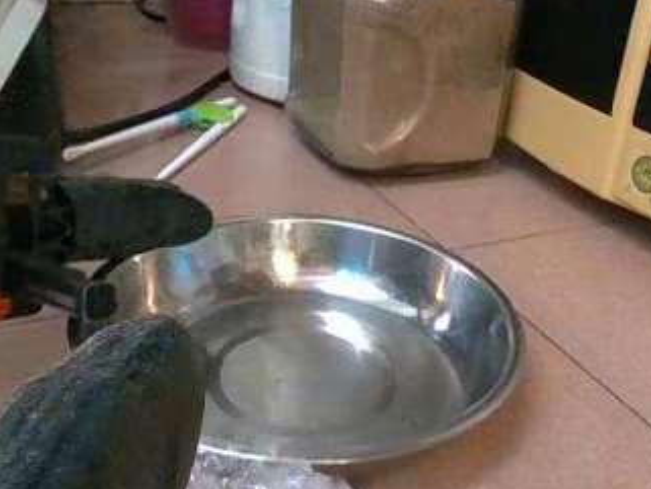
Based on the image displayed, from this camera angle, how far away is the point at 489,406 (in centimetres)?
27.1

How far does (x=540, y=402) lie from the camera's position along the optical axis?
309 millimetres

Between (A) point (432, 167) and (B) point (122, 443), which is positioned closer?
(B) point (122, 443)

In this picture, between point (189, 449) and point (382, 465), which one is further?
point (382, 465)

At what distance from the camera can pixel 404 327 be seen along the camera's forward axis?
34.7 centimetres

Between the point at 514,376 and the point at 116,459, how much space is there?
0.229 metres

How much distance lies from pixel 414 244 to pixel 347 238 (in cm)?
3.1

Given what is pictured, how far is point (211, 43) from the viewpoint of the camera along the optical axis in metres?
0.690

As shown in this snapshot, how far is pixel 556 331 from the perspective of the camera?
0.354 meters

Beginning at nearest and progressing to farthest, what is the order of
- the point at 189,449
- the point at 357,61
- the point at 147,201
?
the point at 189,449
the point at 147,201
the point at 357,61

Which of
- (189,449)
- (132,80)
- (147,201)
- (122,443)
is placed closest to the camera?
(122,443)

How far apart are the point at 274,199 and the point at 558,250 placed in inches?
6.13

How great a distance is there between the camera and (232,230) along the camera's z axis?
366 millimetres

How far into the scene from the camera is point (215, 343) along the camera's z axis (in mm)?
331

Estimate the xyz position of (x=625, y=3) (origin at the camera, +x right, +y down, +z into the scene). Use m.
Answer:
(0.149, -0.120, 0.403)

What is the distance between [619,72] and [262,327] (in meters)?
0.225

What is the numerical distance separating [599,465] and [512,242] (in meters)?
0.169

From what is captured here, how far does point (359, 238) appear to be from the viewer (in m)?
0.372

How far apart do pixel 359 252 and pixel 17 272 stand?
6.01 inches

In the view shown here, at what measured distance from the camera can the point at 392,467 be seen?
0.274m

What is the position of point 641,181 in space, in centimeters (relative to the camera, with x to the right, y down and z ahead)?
(16.2, -3.2, 40.6)

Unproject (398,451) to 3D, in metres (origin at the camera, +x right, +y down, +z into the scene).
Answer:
(0.024, 0.068, 0.262)

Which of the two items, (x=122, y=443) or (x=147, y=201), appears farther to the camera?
(x=147, y=201)
